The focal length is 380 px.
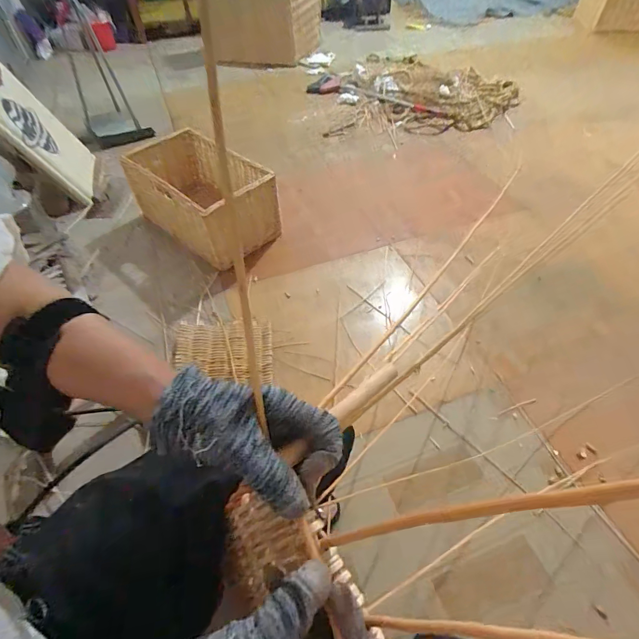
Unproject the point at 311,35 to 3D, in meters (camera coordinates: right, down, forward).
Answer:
(-0.053, -1.768, 2.359)

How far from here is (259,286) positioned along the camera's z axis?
115.5cm

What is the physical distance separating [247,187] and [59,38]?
5.279 ft

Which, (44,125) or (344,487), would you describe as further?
(44,125)

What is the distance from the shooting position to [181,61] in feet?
7.67

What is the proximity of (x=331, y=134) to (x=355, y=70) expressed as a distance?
23.99 inches

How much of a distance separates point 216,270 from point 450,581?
3.286 feet

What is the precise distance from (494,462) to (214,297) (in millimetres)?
850

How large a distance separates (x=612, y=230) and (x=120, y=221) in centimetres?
176.3

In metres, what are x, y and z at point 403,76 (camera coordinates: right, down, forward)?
(0.449, -1.305, 2.031)

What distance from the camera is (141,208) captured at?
1.30m

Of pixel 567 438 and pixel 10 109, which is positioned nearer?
pixel 567 438

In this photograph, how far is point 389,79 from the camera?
1.97 m

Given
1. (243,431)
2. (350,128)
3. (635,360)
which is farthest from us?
(350,128)

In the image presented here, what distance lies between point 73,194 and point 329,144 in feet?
3.70

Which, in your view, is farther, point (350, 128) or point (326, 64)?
point (326, 64)

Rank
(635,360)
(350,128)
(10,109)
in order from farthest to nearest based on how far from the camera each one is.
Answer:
(350,128) → (10,109) → (635,360)

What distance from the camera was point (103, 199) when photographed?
1400mm

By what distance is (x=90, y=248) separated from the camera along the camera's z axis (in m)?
1.25

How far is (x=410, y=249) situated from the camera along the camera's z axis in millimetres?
1313

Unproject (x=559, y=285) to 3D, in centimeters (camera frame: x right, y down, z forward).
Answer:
(76.5, -10.8, 120.8)

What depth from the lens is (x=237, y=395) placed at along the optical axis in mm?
253

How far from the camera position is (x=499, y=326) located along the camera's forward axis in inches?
43.28
